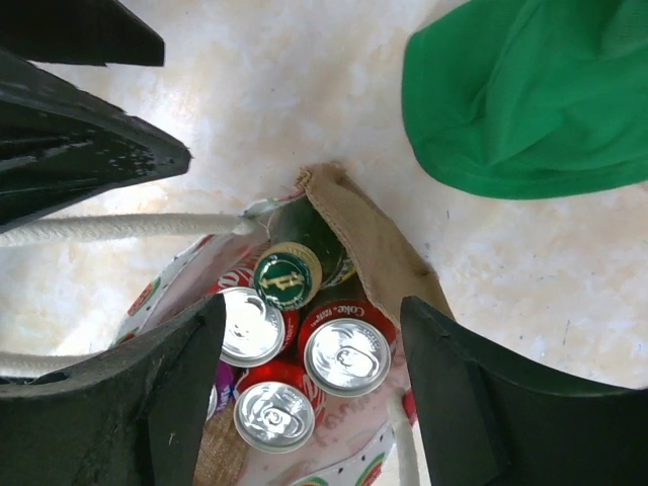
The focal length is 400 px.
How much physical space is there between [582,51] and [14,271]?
1.615 feet

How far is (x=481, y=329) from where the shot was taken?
357 mm

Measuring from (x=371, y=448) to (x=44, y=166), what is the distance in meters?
0.227

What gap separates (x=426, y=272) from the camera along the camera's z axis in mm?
340

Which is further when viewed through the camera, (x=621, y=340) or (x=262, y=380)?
(x=621, y=340)

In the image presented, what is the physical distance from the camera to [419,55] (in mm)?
306

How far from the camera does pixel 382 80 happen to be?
32.0cm

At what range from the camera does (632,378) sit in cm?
35.7

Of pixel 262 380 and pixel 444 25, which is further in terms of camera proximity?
pixel 444 25

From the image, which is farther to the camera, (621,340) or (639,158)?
(621,340)

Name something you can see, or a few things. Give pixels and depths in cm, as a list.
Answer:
- canvas bag (375, 254): 23.3 cm
- green bottle (289, 276): 16.2 cm

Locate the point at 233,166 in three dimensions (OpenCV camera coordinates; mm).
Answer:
(-78, -69, 343)

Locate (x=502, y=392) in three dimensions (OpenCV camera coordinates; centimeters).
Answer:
(3.2, 2.6, 6.9)

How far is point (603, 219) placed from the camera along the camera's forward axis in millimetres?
330

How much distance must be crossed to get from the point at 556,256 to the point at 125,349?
350 mm

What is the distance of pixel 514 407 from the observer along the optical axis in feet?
0.214

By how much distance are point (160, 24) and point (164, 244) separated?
0.609ft

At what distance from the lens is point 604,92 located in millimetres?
243
